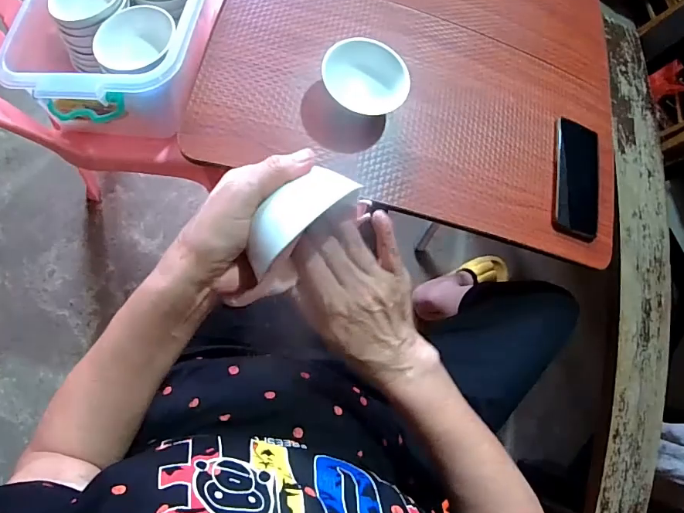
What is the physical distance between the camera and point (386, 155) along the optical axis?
21.10 inches

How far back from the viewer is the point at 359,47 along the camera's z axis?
50.5 cm

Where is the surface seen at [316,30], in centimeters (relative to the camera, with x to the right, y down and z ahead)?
(-2.9, -28.6, 55.1)

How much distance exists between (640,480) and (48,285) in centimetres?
123.1

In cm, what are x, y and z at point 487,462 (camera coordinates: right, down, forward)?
(13.0, 17.9, 37.8)

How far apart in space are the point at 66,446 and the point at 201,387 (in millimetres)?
139

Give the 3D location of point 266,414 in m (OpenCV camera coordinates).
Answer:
(-0.065, 0.135, 0.388)

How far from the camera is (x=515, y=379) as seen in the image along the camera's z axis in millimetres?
557

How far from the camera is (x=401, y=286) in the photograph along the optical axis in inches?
15.07

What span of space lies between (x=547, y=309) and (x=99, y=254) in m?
0.90

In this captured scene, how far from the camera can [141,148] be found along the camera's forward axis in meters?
0.60

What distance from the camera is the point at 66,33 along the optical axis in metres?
0.49

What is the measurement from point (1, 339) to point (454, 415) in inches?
39.51

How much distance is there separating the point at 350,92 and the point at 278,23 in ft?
0.49

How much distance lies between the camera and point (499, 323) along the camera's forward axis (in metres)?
0.57

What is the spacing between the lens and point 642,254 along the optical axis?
0.65 meters

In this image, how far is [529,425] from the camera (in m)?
1.09
